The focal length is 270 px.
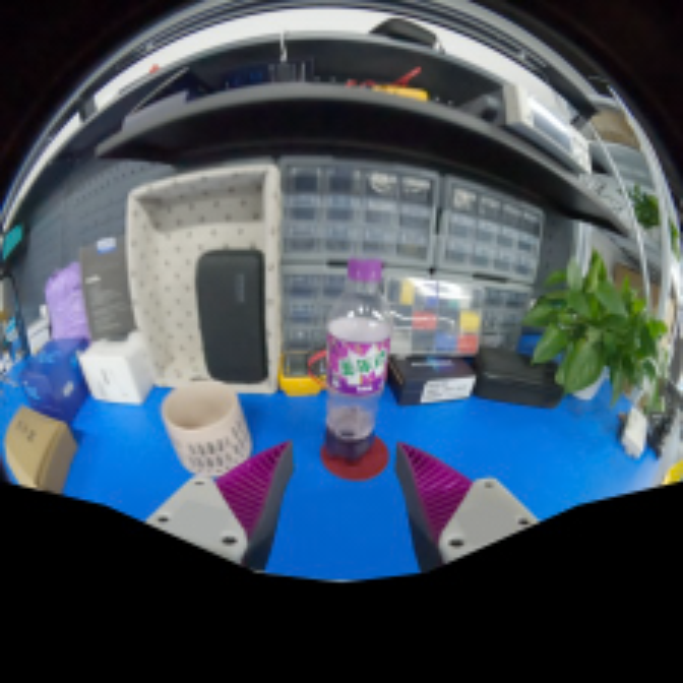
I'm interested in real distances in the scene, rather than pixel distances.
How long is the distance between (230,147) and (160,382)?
514 mm

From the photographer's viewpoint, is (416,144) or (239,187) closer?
(239,187)

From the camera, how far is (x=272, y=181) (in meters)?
0.291

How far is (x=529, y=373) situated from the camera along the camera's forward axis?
0.398 meters

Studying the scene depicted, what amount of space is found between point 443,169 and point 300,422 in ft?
2.053

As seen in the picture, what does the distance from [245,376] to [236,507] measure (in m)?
0.357

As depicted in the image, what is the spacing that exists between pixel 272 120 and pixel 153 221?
264 millimetres

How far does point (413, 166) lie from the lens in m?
0.503

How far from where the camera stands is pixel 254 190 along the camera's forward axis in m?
0.356

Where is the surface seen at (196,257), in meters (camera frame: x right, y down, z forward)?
(-0.248, -0.141, 0.390)

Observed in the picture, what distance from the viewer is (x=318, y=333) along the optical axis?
1.641ft

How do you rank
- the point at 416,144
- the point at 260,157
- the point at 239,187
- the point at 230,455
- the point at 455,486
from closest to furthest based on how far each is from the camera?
the point at 455,486 < the point at 230,455 < the point at 239,187 < the point at 416,144 < the point at 260,157

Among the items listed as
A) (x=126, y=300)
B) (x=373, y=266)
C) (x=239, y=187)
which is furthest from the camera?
(x=126, y=300)

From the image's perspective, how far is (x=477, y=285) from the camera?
1.467 feet

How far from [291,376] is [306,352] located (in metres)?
0.080

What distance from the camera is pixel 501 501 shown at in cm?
7.5

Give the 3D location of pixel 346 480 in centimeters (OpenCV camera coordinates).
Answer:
(0.5, 16.7, 28.8)

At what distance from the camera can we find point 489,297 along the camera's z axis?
499 millimetres

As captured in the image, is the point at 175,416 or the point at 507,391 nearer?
the point at 175,416

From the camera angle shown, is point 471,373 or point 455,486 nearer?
point 455,486

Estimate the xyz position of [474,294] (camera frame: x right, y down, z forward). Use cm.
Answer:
(24.4, -8.6, 44.8)

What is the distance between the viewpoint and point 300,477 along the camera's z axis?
0.288m

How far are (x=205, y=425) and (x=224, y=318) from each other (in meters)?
0.157
